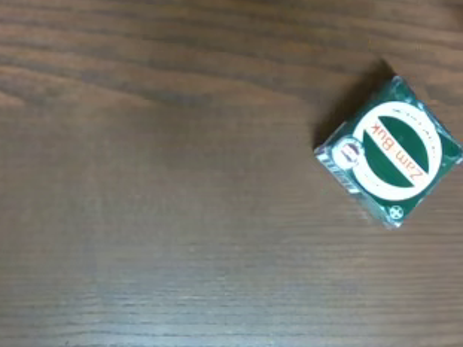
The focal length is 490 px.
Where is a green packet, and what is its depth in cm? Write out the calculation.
Position in the image: (389, 152)
Edges: (352, 193), (434, 115)
Size in pixels = √((434 - 352)² + (193 - 115)²) = 113 px
True size ≈ 6.5 cm
Depth = focal length · true size / size in pixels = 490 · 6.5 / 113 = 28.2 cm
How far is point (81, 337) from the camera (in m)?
0.28
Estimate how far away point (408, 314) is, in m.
0.31
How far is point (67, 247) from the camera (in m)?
0.28
